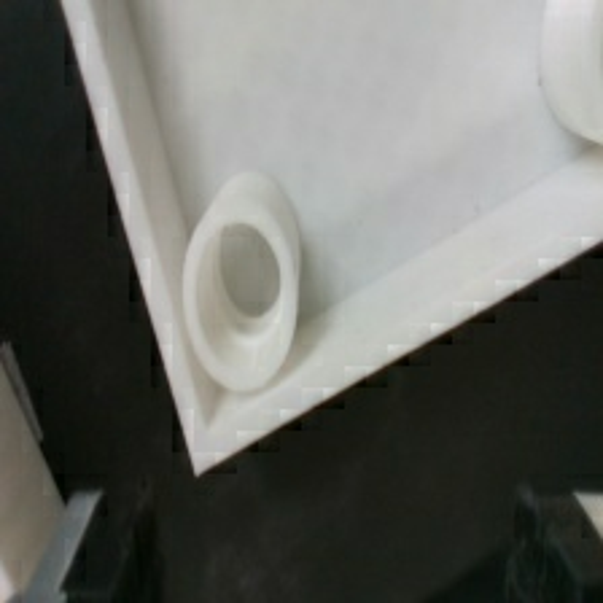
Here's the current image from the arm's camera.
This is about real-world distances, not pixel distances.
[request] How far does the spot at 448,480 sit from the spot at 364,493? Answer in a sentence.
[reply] The segment joining the spot at 364,493 and the spot at 448,480 has a length of 3.2 centimeters.
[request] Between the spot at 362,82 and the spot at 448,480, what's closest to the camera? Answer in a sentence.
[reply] Between the spot at 362,82 and the spot at 448,480, the lens is nearest to the spot at 362,82.
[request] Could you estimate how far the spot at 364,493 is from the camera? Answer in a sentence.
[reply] The depth of the spot at 364,493 is 16.5 centimeters.
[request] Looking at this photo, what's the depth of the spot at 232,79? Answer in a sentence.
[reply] The camera is separated from the spot at 232,79 by 13.7 centimeters.
